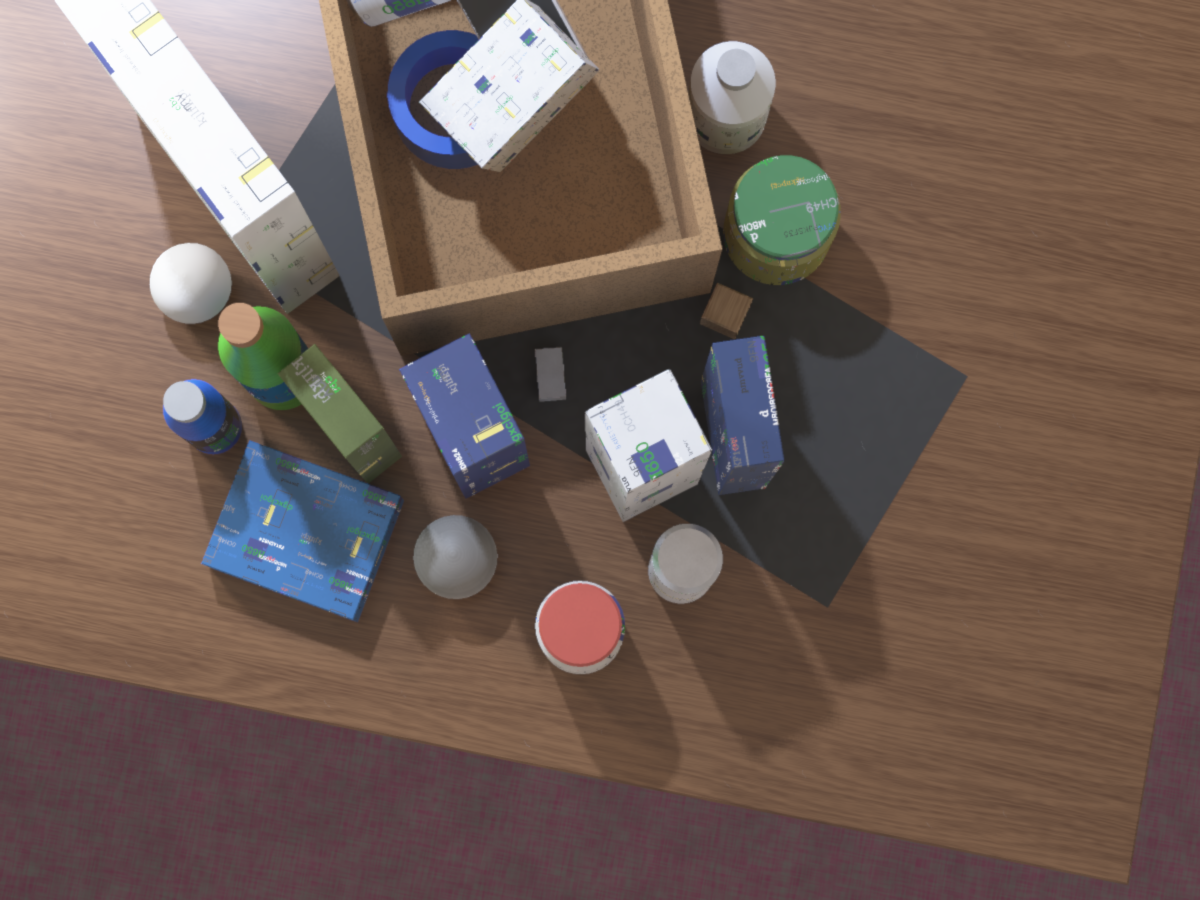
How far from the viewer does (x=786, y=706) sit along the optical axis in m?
1.842

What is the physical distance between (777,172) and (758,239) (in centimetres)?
5.6

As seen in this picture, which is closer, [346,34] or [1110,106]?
[346,34]

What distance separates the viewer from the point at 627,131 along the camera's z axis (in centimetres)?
189.7

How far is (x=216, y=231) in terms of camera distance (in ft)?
6.195

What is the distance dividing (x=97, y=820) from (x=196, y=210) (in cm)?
104.4

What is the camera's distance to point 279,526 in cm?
181.8

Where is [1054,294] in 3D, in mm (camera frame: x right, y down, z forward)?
(375, -128, 1885)

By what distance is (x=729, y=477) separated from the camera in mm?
1737

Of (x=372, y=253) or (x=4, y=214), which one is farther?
(x=4, y=214)

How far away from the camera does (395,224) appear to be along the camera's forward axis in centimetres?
188.6

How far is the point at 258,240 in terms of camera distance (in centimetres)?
163.9

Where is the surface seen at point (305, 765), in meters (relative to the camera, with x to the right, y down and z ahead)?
(-0.347, 0.372, 2.689)

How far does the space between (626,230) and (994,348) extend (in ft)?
1.045

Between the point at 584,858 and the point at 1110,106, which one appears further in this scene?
the point at 584,858

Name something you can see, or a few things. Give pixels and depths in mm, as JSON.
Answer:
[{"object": "box", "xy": [646, 445], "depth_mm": 1641}, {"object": "bottle", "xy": [731, 96], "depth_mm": 1786}]

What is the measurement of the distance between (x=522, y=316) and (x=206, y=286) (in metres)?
0.254

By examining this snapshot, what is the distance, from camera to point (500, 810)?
268.4cm
